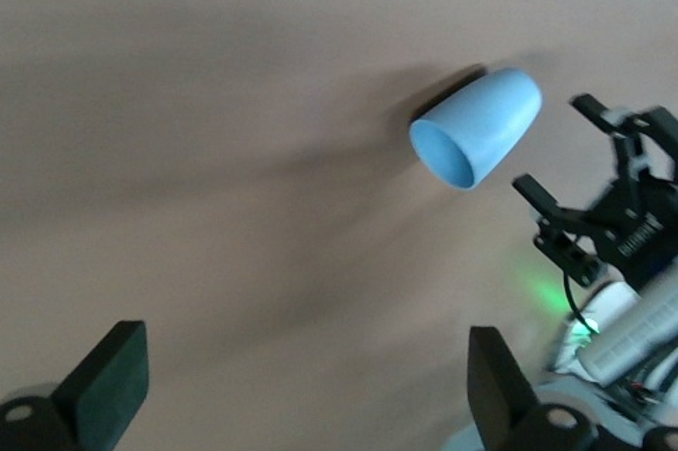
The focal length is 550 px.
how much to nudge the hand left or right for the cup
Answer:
right by 11.2 centimetres
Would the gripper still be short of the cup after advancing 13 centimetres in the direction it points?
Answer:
yep
